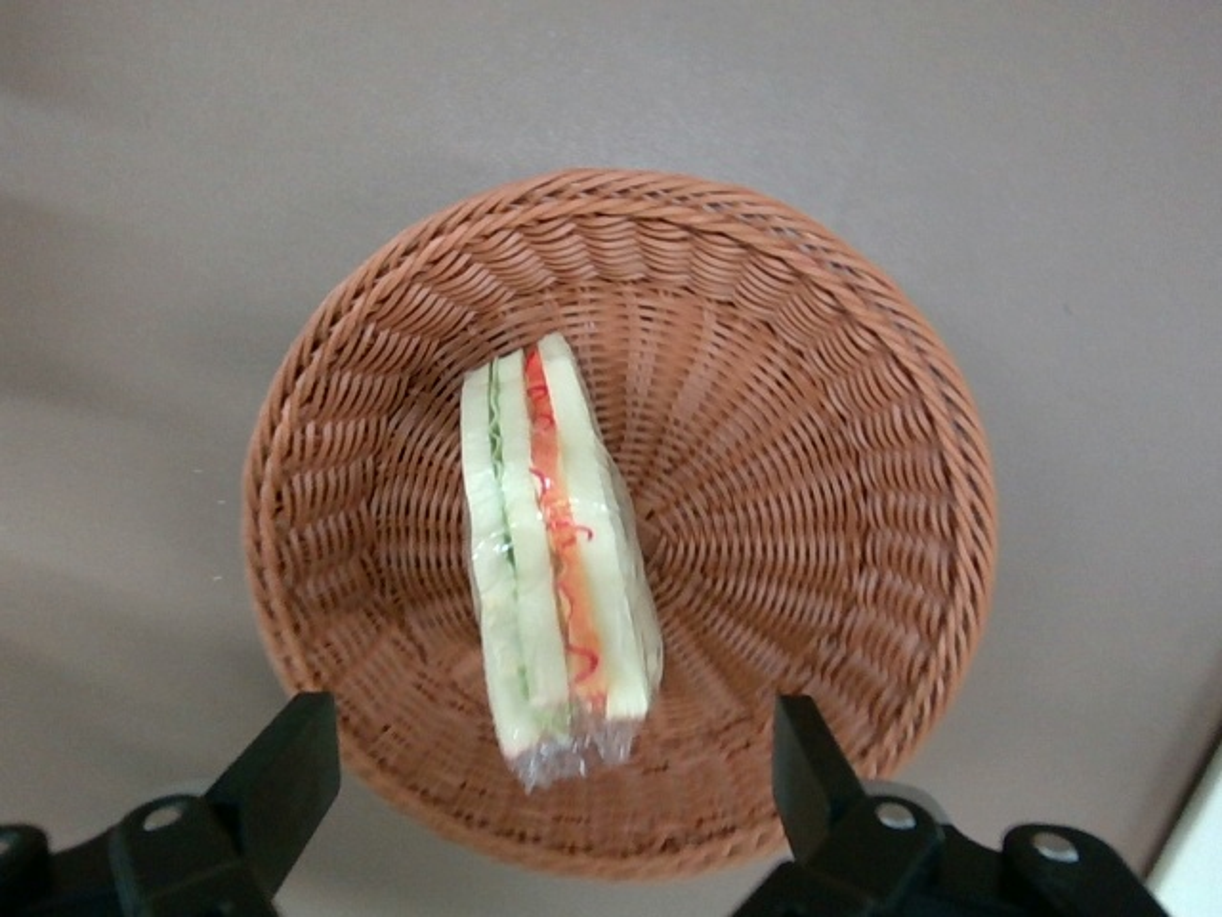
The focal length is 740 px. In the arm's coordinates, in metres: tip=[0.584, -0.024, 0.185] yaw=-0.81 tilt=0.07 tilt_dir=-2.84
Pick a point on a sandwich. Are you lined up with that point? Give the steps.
Sandwich: pixel (552, 564)
Spot straight below the gripper: (584, 578)
Error right in the image ≈ -0.011 m
Error up in the image ≈ 0.003 m
Image right, in the arm's axes = (cos(yaw), sin(yaw)) = (cos(-0.81), sin(-0.81)) = (0.689, -0.724)
Image up, in the arm's axes = (-sin(yaw), cos(yaw)) = (0.724, 0.689)
Move = error right · image right + error up · image up = -0.011 · (0.689, -0.724) + 0.003 · (0.724, 0.689) = (-0.005, 0.010) m
New position = tip + move = (0.584, -0.024) + (-0.005, 0.010) = (0.579, -0.014) m
Length of the move = √((-0.005)² + 0.010²) = 0.011 m
Lined up (within 0.02 m)? 0.011 < 0.02, so yes
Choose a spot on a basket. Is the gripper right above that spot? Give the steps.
Basket: pixel (800, 480)
Spot straight below the gripper: (584, 578)
Error right in the image ≈ 0.087 m
Error up in the image ≈ 0.010 m
Image right, in the arm's axes = (cos(yaw), sin(yaw)) = (cos(-0.81), sin(-0.81)) = (0.689, -0.724)
Image up, in the arm's axes = (-sin(yaw), cos(yaw)) = (0.724, 0.689)
Move = error right · image right + error up · image up = 0.087 · (0.689, -0.724) + 0.010 · (0.724, 0.689) = (0.067, -0.056) m
New position = tip + move = (0.584, -0.024) + (0.067, -0.056) = (0.651, -0.080) m
Length of the move = √(0.067² + (-0.056)²) = 0.087 m
Lined up (within 0.02 m)? 0.087 ≥ 0.02, so no
